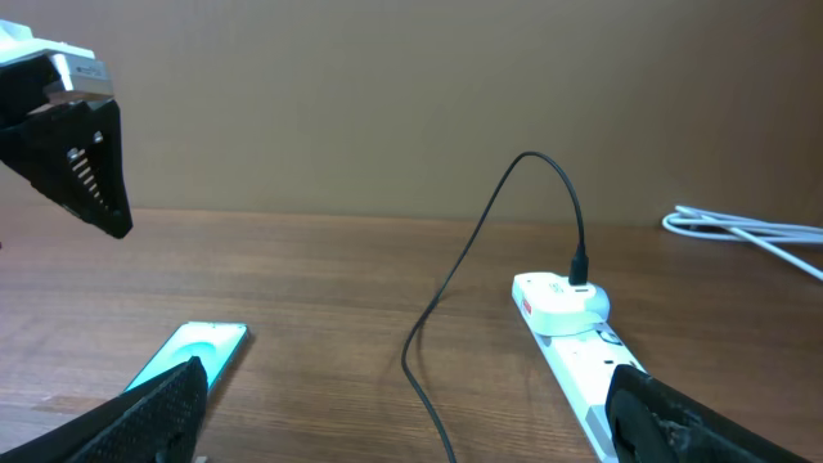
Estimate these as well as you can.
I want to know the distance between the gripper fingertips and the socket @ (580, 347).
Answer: 11.4 in from the fingertips.
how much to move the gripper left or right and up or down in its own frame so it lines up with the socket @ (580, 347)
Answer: Go 5.5 in right and 6.2 in down.
